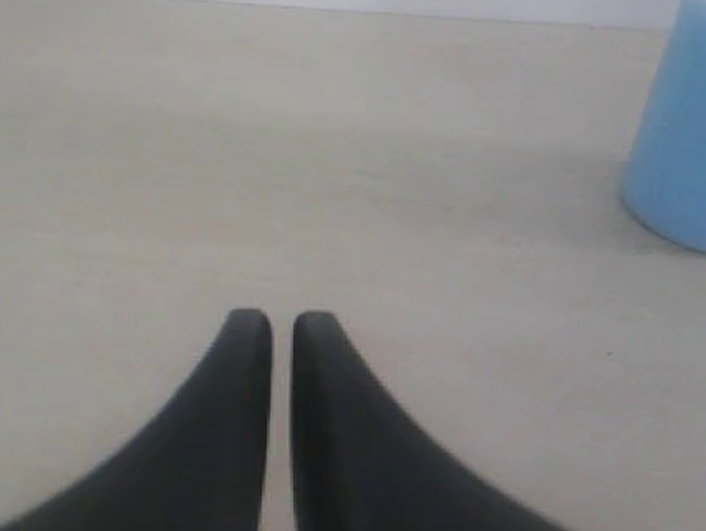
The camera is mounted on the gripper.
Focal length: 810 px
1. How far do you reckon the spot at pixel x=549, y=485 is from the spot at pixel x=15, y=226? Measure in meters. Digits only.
0.278
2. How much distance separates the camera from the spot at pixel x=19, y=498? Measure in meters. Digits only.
0.285
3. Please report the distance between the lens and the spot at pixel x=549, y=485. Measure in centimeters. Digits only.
30.7
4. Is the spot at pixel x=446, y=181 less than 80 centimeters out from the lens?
yes
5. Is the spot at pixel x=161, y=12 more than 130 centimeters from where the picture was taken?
no
